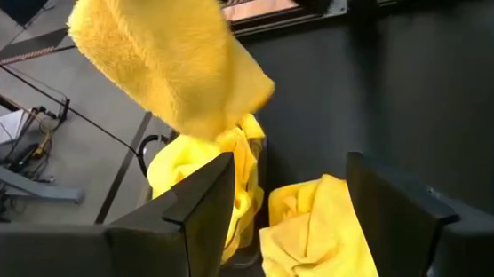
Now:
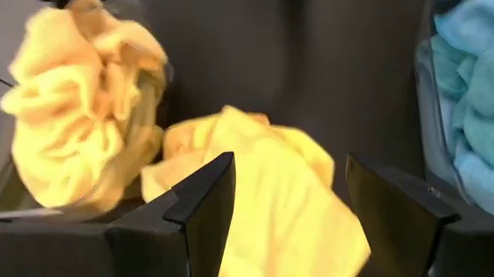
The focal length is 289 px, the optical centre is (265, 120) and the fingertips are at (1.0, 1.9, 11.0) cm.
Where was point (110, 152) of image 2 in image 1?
[241, 210]
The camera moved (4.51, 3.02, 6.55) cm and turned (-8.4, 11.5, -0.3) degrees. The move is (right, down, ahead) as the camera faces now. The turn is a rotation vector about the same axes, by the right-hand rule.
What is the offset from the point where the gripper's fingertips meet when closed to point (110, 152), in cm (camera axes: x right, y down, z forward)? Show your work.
Same point in image 1: (241, 210)
Lens distortion: small
Without the rotation = (241, 210) rotated by (8.4, -11.5, 0.3) degrees = (182, 167)
Parallax in x = 182 - 110 = 72 px
Pixels from centre = 182 - 265 = -83 px
Depth = (focal length · move right - pixels from centre · move ahead) / parallax = (289 · 4.51 - (-83) · 6.55) / 72 = (1303.39 - (-543.65)) / 72 = 1847.04 / 72 = 25.7 cm
Right of the camera = (x - centre x) · depth / focal length = (110 - 265) · 25.7 / 289 = -13.8 cm
Down from the camera = (y - centre y) · depth / focal length = (152 - 120) · 25.7 / 289 = 2.8 cm
Offset = (right, down, depth) - fingertips = (-13.8, 2.8, 25.7) - (1.0, 1.9, 11.0) = (-14.8, 0.9, 14.7) cm
Would closing now pinch that exact spot? no
